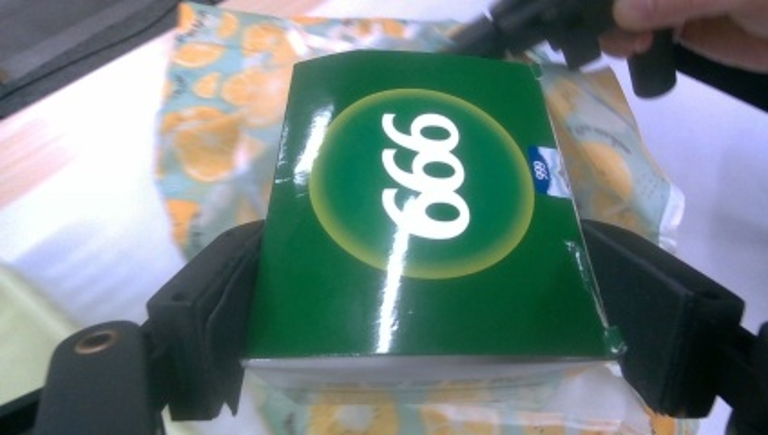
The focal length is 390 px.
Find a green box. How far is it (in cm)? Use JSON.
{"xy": [424, 265], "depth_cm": 7.3}
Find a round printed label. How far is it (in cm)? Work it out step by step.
Position in the image: (422, 183)
Edges: (323, 144), (526, 227)
Size in the image = √((526 - 323)² + (227 - 144)²) = 219 px
True size ≈ 4.7 cm
Depth = focal length · true size / size in the image = 390 · 4.7 / 219 = 8.4 cm
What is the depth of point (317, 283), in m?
0.072
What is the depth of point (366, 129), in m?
0.089
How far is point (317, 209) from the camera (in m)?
0.079
